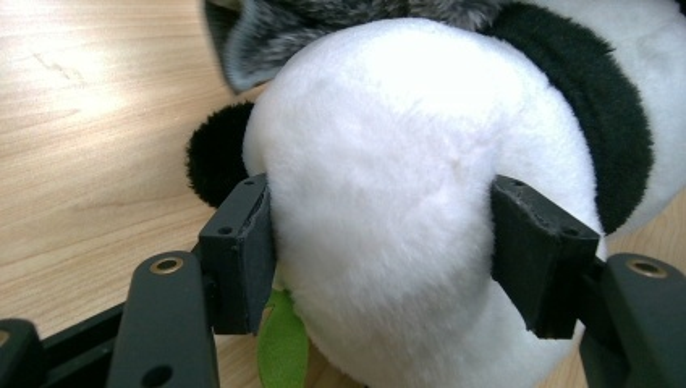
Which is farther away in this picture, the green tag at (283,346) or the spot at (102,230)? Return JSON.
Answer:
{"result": "spot at (102,230)"}
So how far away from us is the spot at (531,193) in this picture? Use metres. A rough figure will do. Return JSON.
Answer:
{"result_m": 0.09}
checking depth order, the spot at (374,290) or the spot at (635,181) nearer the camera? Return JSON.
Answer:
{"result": "spot at (374,290)"}
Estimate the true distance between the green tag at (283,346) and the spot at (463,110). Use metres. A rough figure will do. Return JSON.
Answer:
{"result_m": 0.08}
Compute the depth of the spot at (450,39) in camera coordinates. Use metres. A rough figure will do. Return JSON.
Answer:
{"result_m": 0.12}
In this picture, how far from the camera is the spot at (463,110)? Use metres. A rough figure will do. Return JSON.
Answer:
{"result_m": 0.10}
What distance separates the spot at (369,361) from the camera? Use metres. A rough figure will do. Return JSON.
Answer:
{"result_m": 0.09}
